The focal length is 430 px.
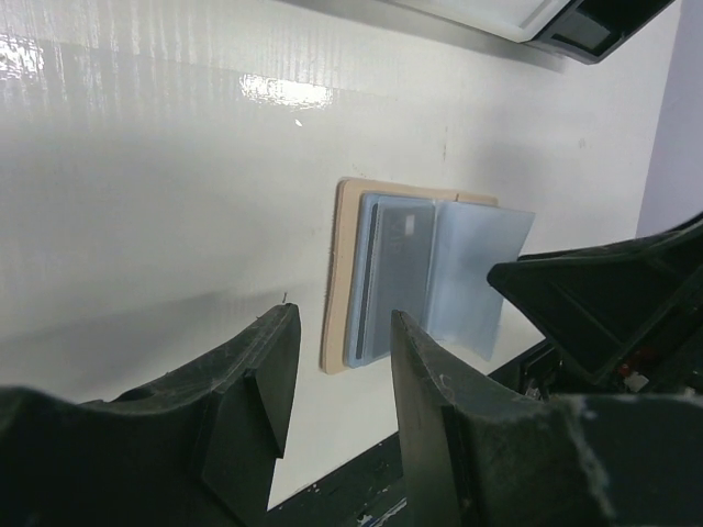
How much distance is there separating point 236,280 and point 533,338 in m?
0.36

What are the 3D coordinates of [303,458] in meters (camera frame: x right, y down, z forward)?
(-0.029, 0.107, 0.240)

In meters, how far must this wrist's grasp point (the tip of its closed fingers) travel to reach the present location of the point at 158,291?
0.07

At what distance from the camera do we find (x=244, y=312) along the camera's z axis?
19.3 cm

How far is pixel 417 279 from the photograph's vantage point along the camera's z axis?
0.881ft

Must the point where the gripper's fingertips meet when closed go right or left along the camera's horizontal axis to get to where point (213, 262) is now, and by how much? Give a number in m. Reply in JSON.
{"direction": "left", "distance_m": 0.054}

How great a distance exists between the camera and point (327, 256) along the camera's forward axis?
221mm

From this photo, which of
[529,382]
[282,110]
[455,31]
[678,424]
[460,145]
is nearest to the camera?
[678,424]

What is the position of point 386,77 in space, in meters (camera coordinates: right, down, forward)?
(0.016, -0.099, 0.222)

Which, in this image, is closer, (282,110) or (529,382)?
(282,110)

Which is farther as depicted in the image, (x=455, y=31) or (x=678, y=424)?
(x=455, y=31)

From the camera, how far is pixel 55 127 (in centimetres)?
13.1

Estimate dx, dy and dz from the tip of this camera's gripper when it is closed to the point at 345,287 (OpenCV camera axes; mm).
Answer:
(-1, -6, 79)

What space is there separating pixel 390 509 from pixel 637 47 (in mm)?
548

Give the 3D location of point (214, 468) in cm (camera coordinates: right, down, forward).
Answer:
(-2.2, 3.1, 6.5)

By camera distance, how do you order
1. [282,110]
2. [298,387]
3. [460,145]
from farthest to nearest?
[460,145] → [298,387] → [282,110]

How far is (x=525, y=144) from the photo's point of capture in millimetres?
343

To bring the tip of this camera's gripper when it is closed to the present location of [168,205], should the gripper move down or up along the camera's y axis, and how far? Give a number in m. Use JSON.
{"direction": "up", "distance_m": 0.039}

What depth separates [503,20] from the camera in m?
0.23

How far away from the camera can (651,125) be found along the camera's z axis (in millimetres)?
591

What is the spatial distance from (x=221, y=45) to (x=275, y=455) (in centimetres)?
14.4

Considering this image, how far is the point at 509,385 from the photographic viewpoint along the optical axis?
0.42 metres

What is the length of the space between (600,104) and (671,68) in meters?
0.28

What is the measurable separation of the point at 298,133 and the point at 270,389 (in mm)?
127

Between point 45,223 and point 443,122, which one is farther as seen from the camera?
point 443,122

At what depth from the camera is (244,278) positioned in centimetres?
18.9

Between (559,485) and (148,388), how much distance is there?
71 millimetres
